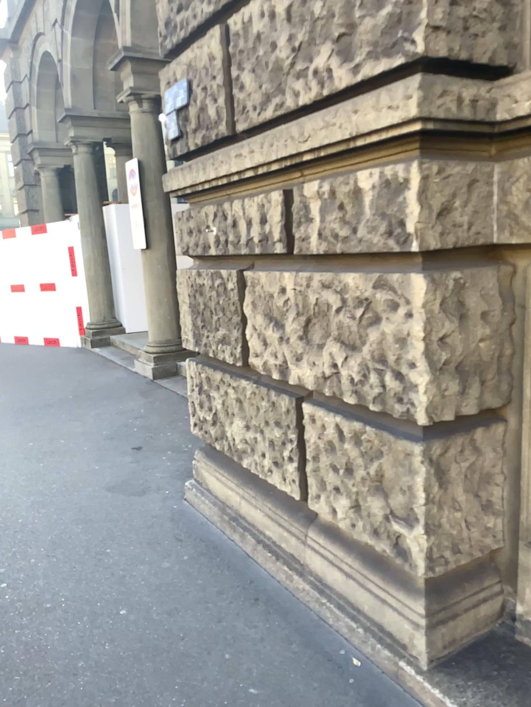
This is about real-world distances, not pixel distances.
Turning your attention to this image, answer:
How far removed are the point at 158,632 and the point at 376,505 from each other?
1.02 meters

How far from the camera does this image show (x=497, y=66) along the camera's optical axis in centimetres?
164

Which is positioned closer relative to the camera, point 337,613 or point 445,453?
point 445,453

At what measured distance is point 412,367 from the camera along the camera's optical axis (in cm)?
175

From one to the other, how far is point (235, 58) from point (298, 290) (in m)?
1.04

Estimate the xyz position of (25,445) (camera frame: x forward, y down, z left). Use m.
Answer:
(4.71, 0.80, 1.94)

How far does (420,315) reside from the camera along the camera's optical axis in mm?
1707

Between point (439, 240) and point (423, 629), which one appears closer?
point (439, 240)

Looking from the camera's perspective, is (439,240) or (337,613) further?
(337,613)

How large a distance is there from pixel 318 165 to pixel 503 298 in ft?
2.66

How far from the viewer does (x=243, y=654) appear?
210cm

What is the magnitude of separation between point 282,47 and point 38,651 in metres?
2.43

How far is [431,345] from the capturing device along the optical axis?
1710mm

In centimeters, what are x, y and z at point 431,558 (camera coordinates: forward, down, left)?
(183, 67, -53)

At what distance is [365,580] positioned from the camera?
6.91ft

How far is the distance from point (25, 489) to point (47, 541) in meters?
0.87

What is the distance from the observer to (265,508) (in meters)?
2.72

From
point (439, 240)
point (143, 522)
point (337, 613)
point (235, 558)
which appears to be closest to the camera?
point (439, 240)

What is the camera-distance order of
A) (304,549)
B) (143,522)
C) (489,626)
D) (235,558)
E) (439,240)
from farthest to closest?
(143,522) > (235,558) > (304,549) > (489,626) > (439,240)

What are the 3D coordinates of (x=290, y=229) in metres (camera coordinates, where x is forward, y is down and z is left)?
(2.19, -0.44, -0.10)

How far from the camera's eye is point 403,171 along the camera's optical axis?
1.71m

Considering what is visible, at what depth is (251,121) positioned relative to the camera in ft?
7.72

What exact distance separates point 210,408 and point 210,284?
682 millimetres
